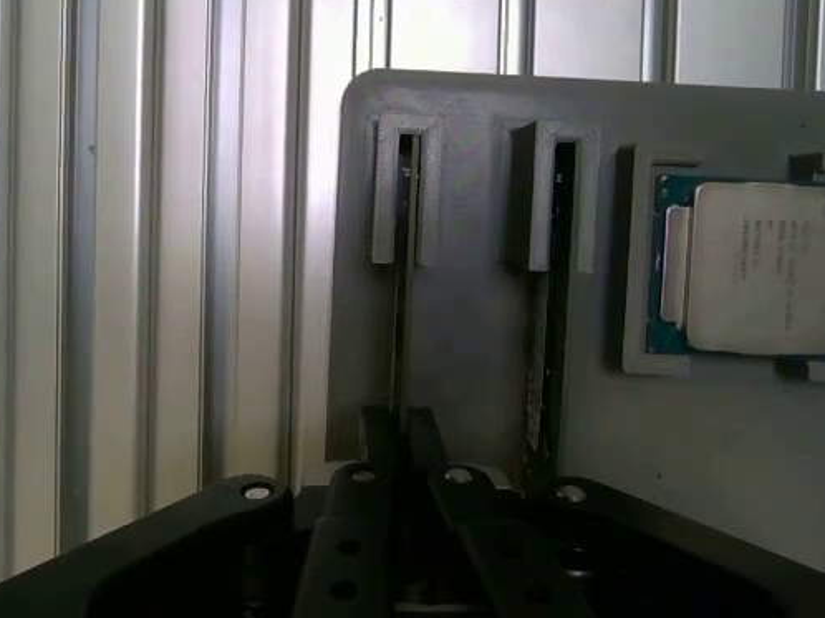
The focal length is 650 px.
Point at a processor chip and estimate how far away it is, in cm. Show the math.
Location: (754, 267)
Edges: (761, 355), (776, 182)
Size in pixels = sqrt((776 - 761)^2 + (355 - 182)^2) = 174 px
Actual size: about 4.3 cm
Depth = focal length * actual size / size in pixels = 650 * 4.3 / 174 = 16.1 cm
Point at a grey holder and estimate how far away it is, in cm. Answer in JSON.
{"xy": [474, 322], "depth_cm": 17.2}
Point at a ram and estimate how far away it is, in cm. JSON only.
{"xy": [403, 304], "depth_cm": 17.1}
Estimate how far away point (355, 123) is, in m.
0.172
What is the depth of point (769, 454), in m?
0.173
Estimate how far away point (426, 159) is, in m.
0.149
